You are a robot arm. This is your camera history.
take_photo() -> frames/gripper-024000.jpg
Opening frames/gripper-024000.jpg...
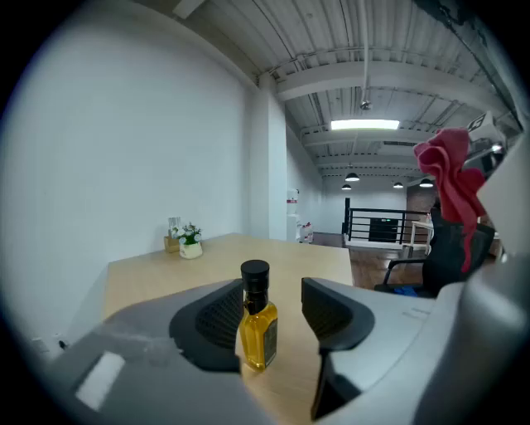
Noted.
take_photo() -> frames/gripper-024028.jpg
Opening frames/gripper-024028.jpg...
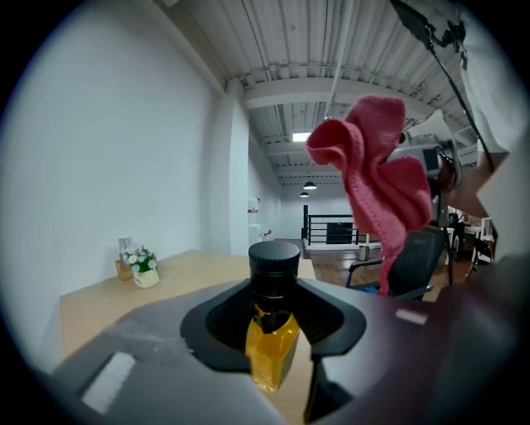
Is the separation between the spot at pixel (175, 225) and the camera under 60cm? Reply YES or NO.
NO.

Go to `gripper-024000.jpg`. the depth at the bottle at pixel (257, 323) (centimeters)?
14.0cm.

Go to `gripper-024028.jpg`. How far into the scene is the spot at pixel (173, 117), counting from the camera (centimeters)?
70.5cm.

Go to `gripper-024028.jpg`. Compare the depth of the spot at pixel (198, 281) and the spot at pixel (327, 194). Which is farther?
The spot at pixel (327, 194).

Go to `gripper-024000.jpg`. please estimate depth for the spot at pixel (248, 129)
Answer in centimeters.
131.6cm.

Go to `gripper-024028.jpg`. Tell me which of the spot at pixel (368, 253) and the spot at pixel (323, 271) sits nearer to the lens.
The spot at pixel (323, 271).

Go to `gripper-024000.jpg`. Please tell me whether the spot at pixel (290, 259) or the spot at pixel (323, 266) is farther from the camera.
The spot at pixel (290, 259).

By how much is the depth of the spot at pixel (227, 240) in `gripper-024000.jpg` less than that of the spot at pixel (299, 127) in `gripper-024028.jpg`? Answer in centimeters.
147.6cm.

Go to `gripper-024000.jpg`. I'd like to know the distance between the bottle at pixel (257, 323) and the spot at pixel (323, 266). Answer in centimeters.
45.8cm.

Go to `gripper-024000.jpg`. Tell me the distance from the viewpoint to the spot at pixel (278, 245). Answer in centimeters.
81.3cm.

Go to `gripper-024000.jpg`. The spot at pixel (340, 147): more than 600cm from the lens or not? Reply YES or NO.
NO.

